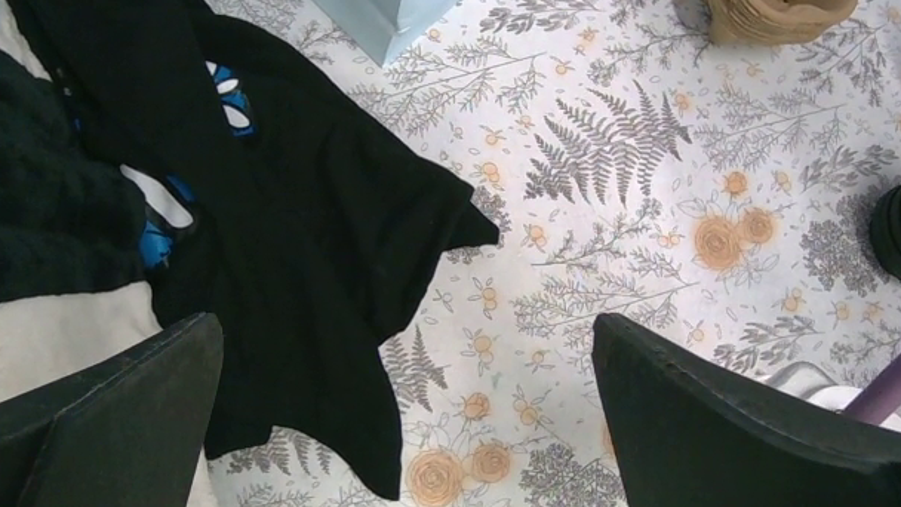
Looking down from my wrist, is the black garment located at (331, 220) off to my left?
Yes.

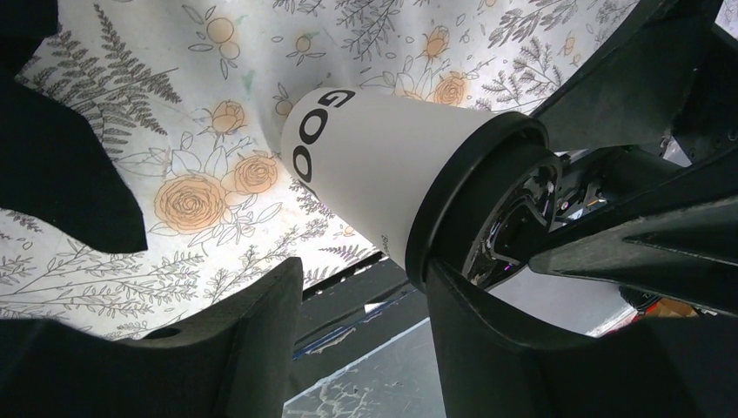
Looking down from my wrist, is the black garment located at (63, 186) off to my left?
Yes.

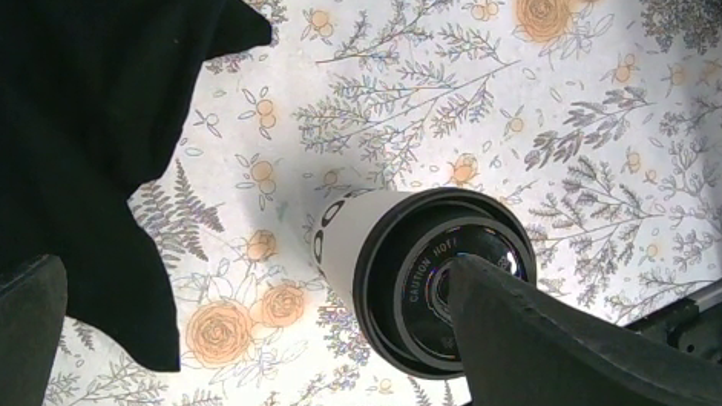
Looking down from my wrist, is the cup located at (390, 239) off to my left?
No.

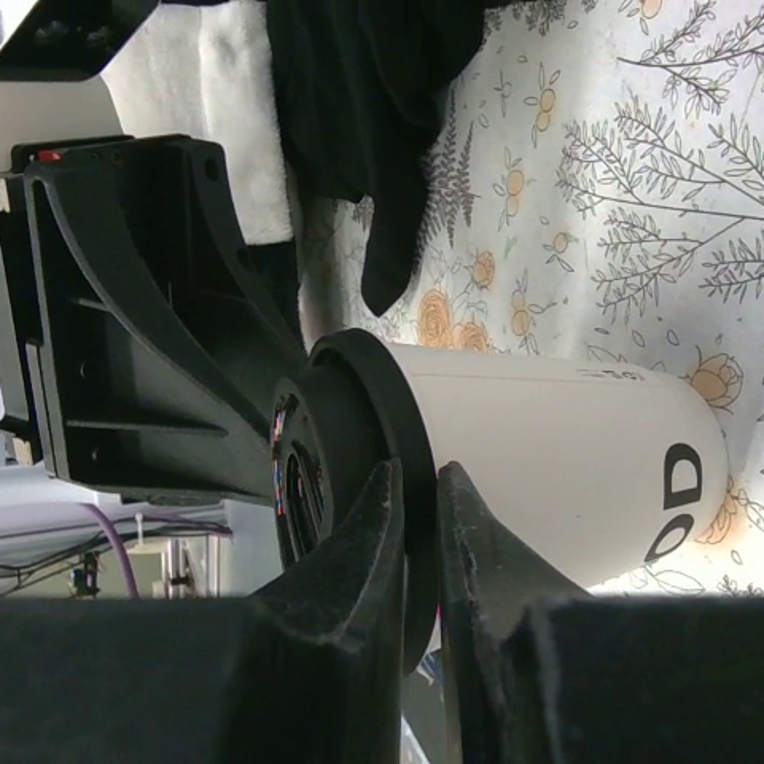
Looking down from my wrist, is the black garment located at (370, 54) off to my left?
Yes.

